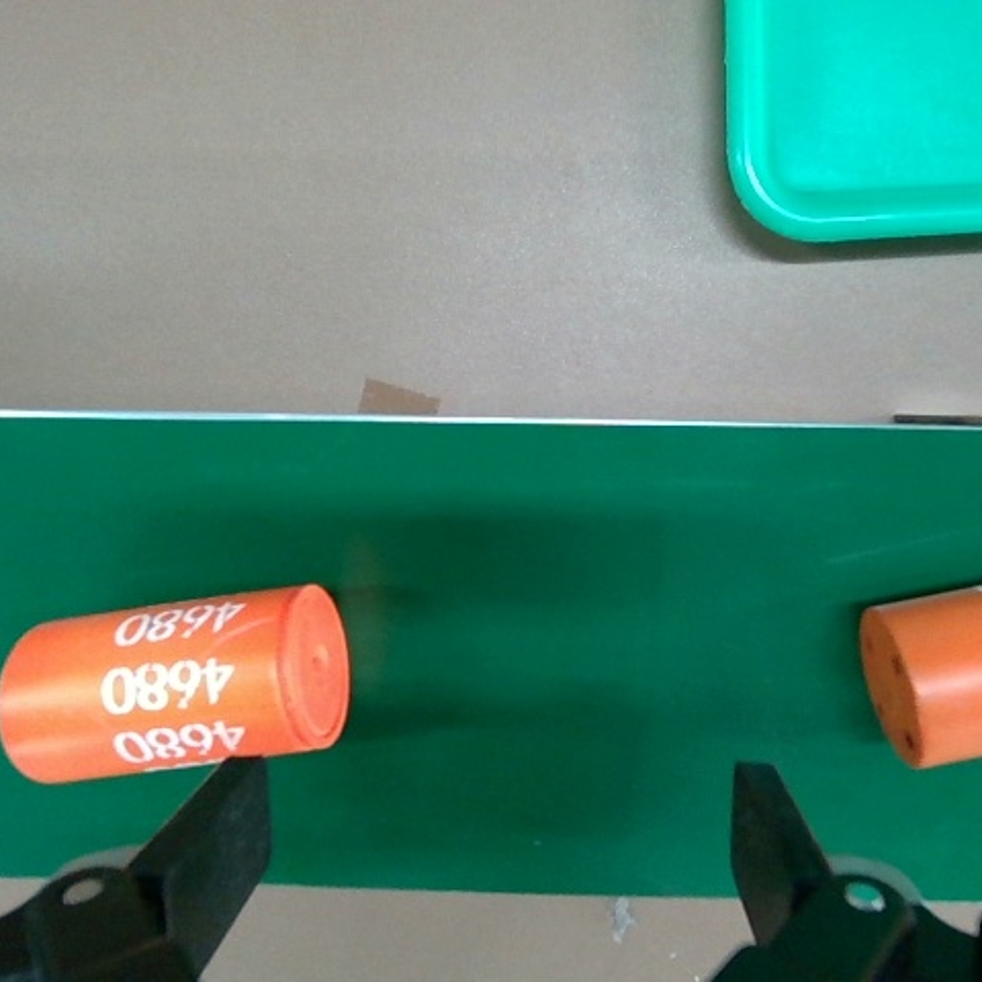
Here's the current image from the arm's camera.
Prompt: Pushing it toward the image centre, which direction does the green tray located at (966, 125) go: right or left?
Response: left

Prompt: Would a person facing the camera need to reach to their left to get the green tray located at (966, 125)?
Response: yes

